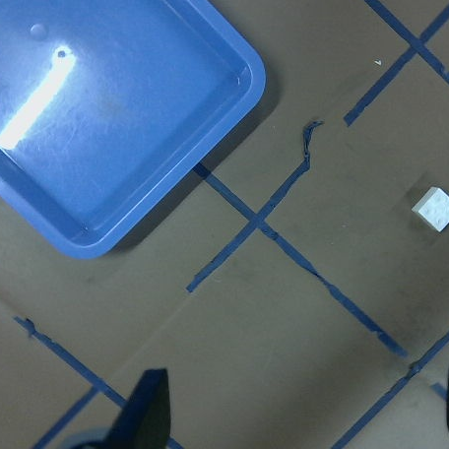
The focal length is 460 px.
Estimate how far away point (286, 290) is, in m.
0.480
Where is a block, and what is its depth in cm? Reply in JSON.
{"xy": [434, 208], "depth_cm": 45.7}
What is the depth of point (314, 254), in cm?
47.8
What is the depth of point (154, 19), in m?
0.443
